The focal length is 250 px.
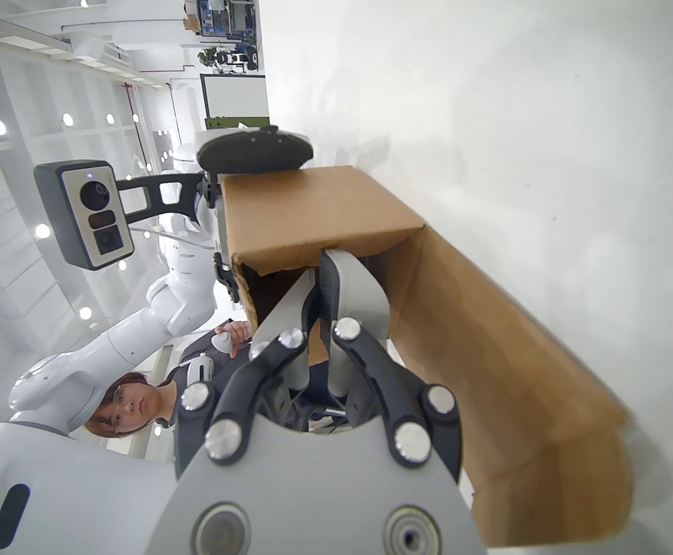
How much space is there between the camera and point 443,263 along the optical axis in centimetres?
9.4

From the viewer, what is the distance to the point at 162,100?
579.3 cm

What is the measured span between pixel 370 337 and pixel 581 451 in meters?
0.06

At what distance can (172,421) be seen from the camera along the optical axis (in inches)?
30.78

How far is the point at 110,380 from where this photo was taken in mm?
457

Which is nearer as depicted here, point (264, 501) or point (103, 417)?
point (264, 501)

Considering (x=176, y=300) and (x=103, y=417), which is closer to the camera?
(x=176, y=300)

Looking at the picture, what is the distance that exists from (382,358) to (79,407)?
62.9 centimetres

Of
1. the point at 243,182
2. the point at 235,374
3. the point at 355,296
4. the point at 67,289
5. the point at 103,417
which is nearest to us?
the point at 235,374

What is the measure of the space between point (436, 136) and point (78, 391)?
0.66 metres

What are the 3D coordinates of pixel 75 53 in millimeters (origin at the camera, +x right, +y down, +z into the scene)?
(-4231, -3574, 3684)

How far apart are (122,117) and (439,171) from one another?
8143 millimetres

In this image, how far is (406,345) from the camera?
13.2 cm

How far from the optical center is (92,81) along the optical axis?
467.9 cm

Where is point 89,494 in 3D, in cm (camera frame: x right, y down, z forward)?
(-30.4, 29.5, 27.7)

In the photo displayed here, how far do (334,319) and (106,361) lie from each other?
1.811 ft

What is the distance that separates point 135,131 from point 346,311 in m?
8.25

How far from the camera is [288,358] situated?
79 millimetres

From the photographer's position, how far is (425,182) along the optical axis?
0.316 feet

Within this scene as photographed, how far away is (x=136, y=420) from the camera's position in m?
0.70

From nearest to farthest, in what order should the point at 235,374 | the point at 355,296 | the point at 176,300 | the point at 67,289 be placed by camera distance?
the point at 235,374, the point at 355,296, the point at 176,300, the point at 67,289

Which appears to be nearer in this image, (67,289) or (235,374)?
(235,374)

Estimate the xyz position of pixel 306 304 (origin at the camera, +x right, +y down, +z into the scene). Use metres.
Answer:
(-0.009, 0.016, 0.104)
